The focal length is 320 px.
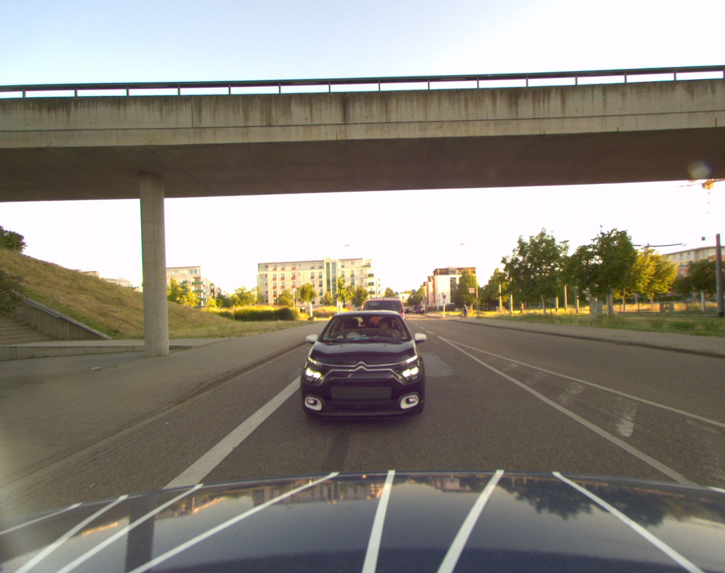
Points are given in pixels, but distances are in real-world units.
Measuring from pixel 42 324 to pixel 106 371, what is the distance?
34.1ft

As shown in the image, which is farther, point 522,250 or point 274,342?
point 522,250

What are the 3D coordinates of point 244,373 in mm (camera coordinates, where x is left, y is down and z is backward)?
(2772, 2115, -7931)

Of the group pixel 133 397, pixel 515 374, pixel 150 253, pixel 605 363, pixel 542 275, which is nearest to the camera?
pixel 133 397

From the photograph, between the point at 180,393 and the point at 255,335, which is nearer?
the point at 180,393

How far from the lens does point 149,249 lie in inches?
408

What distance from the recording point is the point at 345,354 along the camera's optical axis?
461cm

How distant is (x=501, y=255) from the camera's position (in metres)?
27.2

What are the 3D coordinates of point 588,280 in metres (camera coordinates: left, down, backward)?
(-15.42, -0.40, -20.35)

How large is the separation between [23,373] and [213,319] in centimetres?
2118

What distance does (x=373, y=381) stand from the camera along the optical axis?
375 centimetres

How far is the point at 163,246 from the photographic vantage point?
421 inches

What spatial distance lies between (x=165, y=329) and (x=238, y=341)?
4.30 m

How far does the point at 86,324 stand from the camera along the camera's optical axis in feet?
54.5

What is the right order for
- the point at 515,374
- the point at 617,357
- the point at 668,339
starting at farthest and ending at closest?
the point at 668,339
the point at 617,357
the point at 515,374

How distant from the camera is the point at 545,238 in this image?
27.7 metres

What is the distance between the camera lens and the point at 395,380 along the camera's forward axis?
378 centimetres

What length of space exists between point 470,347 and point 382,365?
874 centimetres

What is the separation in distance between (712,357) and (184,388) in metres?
13.4

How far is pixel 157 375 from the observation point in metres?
7.93

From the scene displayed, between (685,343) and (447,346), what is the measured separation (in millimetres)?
8577

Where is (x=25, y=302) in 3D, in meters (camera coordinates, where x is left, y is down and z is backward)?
(9.82, 0.53, -10.49)

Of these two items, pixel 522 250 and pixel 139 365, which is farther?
pixel 522 250
